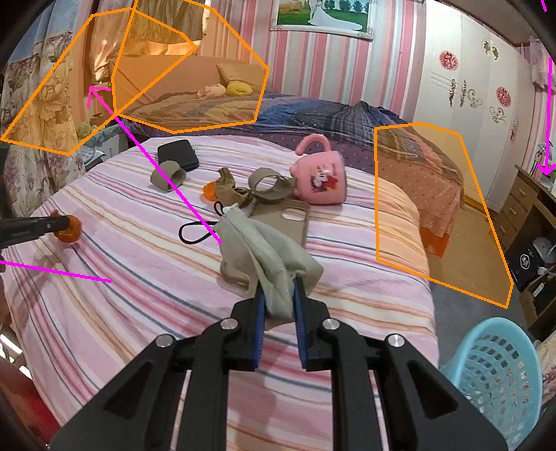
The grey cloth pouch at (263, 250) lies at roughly 12.2 centimetres from the camera.
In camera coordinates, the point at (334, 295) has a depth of 18.6 centimetres.
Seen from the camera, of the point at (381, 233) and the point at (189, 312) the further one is the point at (381, 233).
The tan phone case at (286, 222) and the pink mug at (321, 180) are 7.2 centimetres apart.
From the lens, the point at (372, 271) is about 20.5 centimetres away.
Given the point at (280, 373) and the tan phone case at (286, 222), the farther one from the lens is the tan phone case at (286, 222).
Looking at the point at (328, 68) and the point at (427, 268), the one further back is the point at (328, 68).
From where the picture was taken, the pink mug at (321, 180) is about 27.4 centimetres away.
